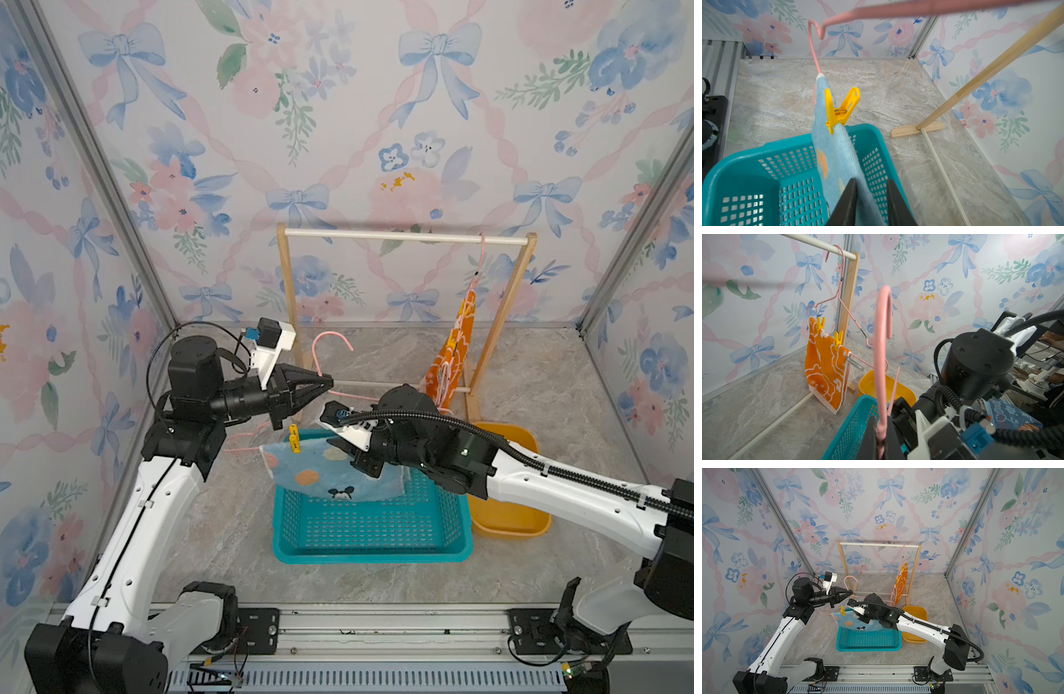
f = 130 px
* **gap fingertips the teal plastic basket seen at <750, 166> (metres):** 0.229
